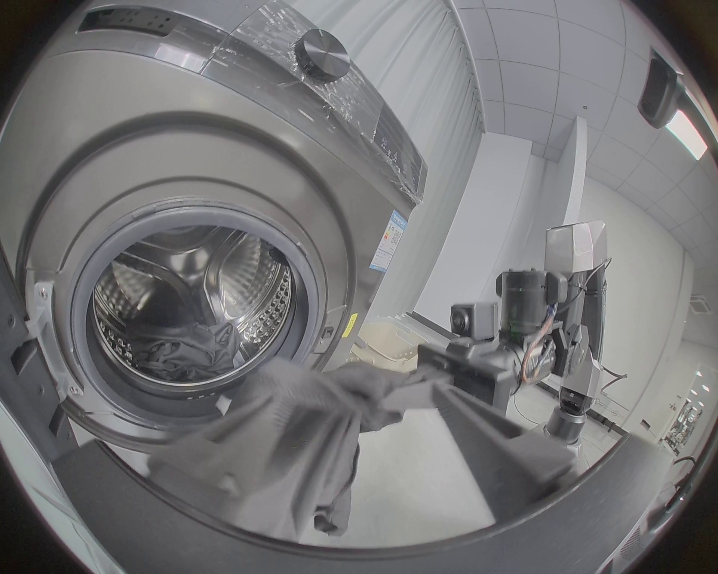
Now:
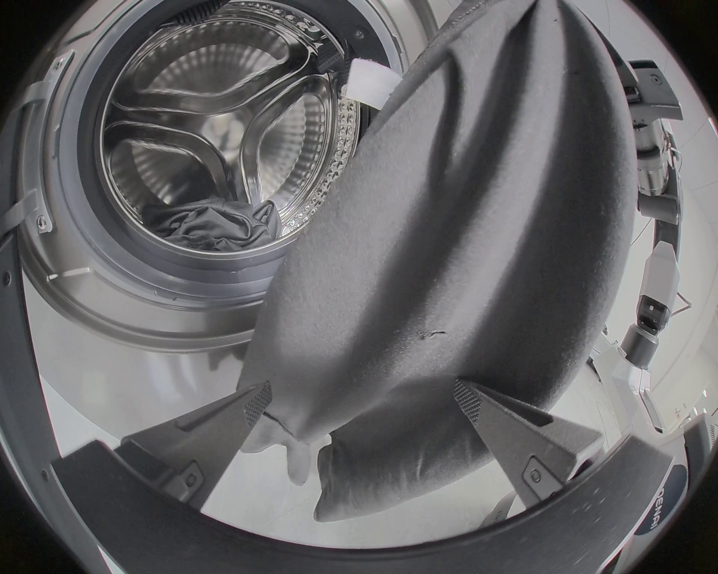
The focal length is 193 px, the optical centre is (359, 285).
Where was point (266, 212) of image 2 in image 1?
[227, 331]
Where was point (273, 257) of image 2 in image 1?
[231, 385]
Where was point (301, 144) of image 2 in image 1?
[257, 262]
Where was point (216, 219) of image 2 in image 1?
[187, 353]
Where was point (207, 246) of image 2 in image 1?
[181, 374]
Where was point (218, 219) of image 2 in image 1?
[188, 353]
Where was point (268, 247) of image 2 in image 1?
[227, 376]
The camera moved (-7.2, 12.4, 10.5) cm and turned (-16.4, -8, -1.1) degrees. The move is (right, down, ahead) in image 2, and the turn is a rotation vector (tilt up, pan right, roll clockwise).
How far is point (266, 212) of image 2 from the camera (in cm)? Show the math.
Match in image 1: (227, 331)
Lens distortion: too large to triangulate
Depth ≈ 34.3 cm
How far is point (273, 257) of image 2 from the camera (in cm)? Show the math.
Match in image 1: (231, 385)
Lens distortion: too large to triangulate
Depth ≈ 25.4 cm
